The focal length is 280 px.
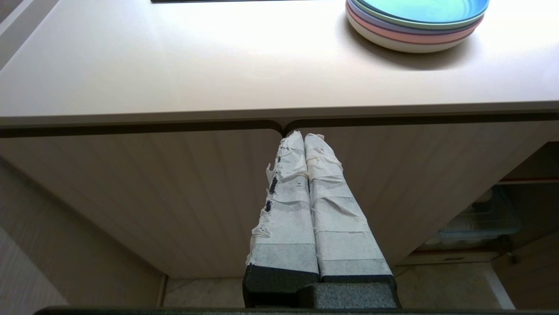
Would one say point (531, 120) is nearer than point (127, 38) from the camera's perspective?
Yes

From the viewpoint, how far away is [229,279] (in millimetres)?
1086

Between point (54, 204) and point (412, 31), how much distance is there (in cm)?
70.9

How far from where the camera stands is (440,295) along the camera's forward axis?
1062mm

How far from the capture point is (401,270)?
1.114 meters

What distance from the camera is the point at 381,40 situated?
15.67 inches

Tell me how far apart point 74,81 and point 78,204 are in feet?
0.890

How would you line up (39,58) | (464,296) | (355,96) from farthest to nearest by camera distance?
(464,296), (39,58), (355,96)

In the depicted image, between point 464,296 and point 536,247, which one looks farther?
point 464,296

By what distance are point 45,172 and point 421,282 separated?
1210 millimetres

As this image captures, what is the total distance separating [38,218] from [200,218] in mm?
302

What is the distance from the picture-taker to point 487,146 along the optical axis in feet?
1.415

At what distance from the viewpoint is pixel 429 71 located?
1.294ft

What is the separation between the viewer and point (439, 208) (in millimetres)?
615

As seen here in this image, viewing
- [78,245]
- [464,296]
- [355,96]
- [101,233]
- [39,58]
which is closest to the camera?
[355,96]

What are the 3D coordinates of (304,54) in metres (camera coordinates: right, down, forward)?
(0.036, -0.155, 0.415)

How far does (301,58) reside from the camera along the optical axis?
1.343ft

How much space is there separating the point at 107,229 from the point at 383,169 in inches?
24.27

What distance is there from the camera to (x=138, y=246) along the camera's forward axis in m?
0.745

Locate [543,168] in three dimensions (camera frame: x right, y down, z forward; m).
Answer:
(0.745, 0.022, 0.794)

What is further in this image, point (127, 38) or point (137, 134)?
point (127, 38)

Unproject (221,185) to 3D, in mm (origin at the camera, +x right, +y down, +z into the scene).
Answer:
(-102, 42, 496)

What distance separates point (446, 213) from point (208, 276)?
2.678 ft
